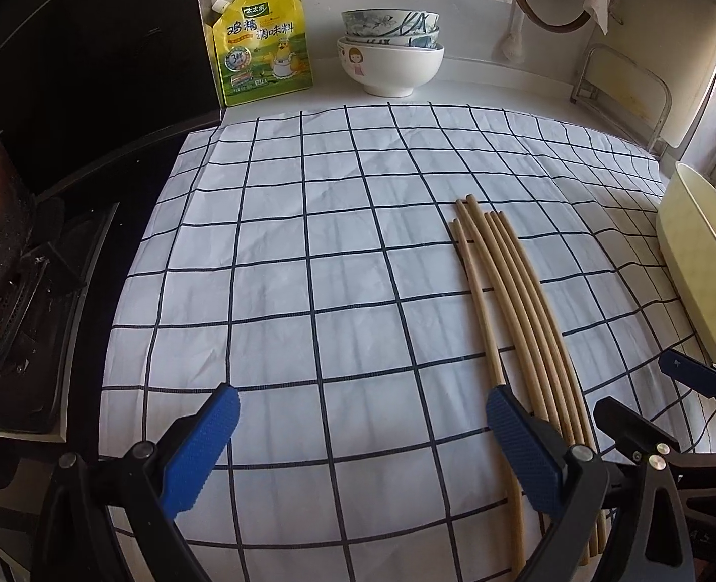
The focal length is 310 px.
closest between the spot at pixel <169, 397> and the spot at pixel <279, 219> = The spot at pixel <169, 397>
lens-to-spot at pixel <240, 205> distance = 21 cm
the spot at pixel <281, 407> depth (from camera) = 14 cm
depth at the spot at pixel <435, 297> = 17 cm
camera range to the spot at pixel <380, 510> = 11 cm
